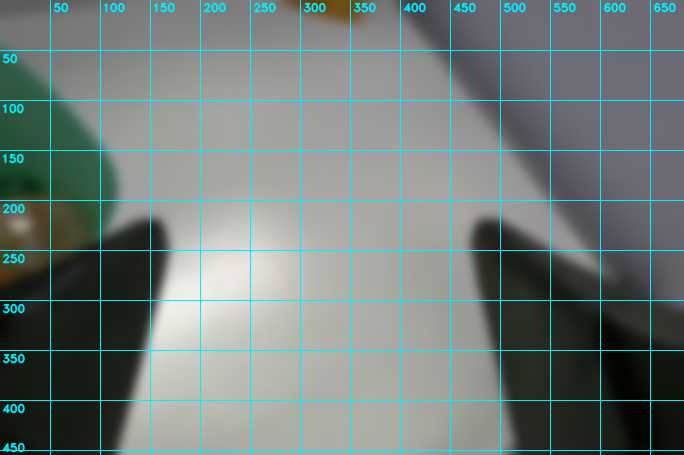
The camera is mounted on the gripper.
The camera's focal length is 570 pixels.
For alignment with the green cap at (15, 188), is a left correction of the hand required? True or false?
true
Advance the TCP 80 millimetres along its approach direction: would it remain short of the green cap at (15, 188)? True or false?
true
